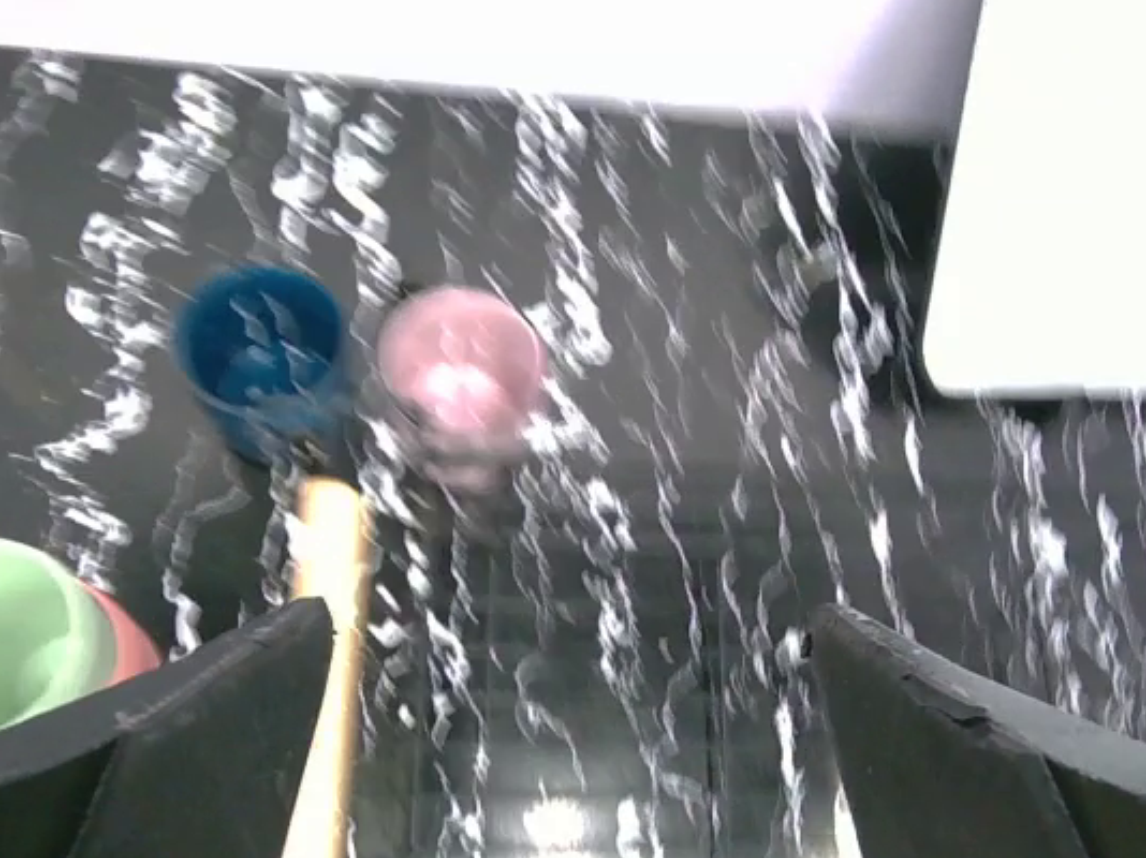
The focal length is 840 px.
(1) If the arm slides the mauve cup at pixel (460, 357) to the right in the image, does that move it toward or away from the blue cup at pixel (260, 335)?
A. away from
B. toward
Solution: A.
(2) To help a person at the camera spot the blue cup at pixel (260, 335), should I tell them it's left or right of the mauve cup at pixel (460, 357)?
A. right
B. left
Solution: B.
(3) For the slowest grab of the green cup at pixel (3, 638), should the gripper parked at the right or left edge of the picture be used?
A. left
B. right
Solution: B.
